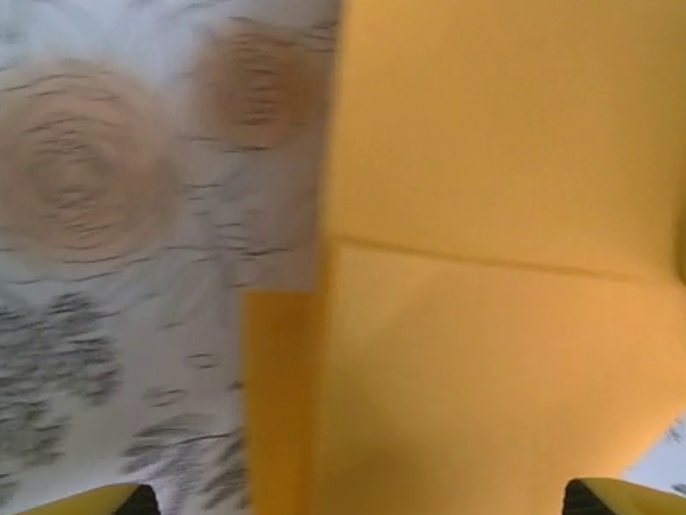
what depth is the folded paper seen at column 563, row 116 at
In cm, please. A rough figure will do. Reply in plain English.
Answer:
The range from the camera to the folded paper seen at column 563, row 116 is 13cm.
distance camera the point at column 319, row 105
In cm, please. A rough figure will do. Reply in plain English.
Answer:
The camera is separated from the point at column 319, row 105 by 16cm.
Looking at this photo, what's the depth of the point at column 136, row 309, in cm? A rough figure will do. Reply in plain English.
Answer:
The camera is separated from the point at column 136, row 309 by 14cm.
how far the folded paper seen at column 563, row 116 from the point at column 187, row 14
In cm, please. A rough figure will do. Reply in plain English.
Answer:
The segment joining the folded paper seen at column 563, row 116 and the point at column 187, row 14 has a length of 8cm.
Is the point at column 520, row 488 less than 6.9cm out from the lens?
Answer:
No.
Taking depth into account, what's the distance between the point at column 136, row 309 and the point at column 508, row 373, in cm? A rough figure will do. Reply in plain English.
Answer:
The point at column 136, row 309 and the point at column 508, row 373 are 8cm apart.
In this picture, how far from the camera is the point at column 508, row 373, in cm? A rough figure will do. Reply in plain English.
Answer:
The point at column 508, row 373 appears at a camera distance of 12cm.
